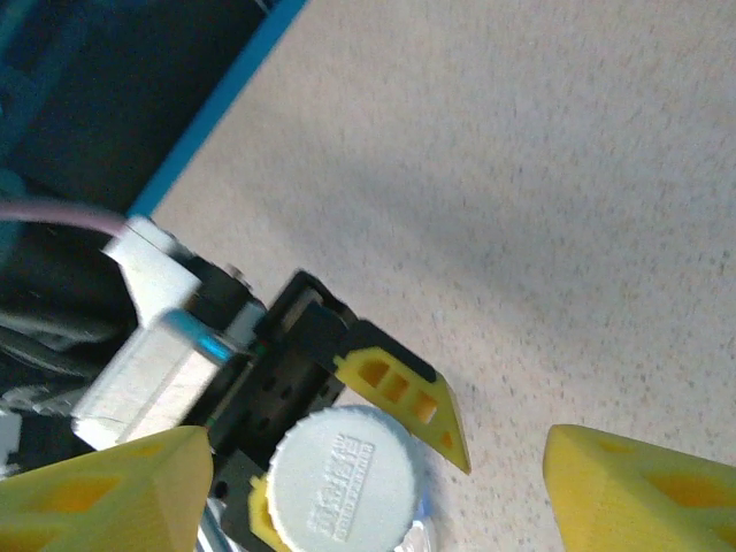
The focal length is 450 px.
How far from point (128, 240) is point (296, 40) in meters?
0.587

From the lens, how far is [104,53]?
0.583m

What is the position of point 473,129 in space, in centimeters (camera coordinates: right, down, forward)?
(10.3, -15.1, 44.8)

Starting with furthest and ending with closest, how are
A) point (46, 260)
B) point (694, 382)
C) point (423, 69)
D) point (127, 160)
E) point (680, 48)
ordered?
point (127, 160) > point (423, 69) > point (680, 48) > point (694, 382) > point (46, 260)

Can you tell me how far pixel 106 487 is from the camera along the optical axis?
6.9 cm

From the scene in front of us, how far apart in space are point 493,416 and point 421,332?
0.096 metres

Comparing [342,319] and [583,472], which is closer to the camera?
[583,472]

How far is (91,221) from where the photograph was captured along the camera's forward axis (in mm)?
140

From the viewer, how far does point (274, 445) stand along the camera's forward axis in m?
0.185

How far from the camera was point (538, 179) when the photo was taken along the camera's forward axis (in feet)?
1.312

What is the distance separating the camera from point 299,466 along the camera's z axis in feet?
0.387

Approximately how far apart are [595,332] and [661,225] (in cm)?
9.7

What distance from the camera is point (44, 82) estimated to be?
1.837ft

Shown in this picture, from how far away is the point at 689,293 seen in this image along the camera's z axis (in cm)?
32.1

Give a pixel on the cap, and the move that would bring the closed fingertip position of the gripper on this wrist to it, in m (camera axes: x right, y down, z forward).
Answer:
(340, 484), offset (-0.009, 0.018, 0.023)

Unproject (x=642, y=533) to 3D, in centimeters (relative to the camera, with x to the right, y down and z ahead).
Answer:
(3.8, 3.5, 6.1)

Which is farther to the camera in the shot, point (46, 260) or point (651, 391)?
point (651, 391)

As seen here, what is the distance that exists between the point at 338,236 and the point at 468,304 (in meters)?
0.167
